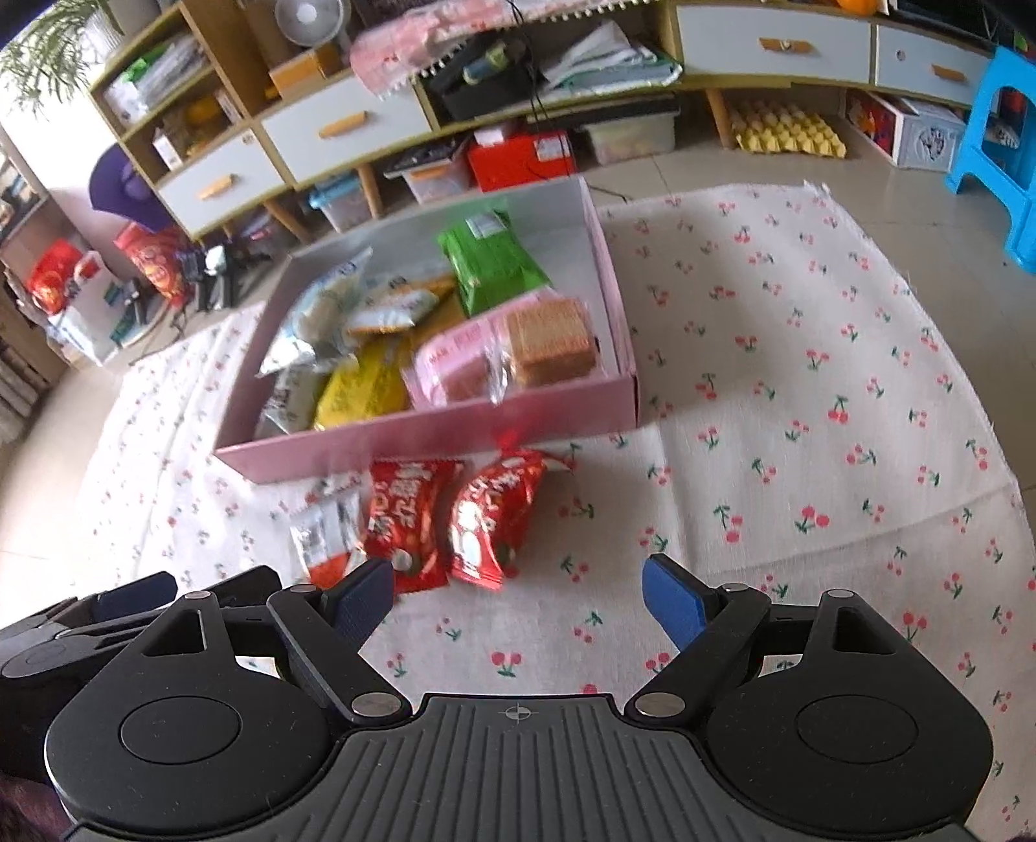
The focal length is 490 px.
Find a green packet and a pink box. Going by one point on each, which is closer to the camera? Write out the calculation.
Green packet: pixel (494, 270), depth ≈ 26.9 cm
Pink box: pixel (555, 223), depth ≈ 34.0 cm
Depths: 26.9 < 34.0
Closer to the camera: green packet
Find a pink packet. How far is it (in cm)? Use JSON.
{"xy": [451, 363], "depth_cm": 24.3}
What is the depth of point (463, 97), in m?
0.784
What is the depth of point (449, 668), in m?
0.204
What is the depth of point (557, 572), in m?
0.216
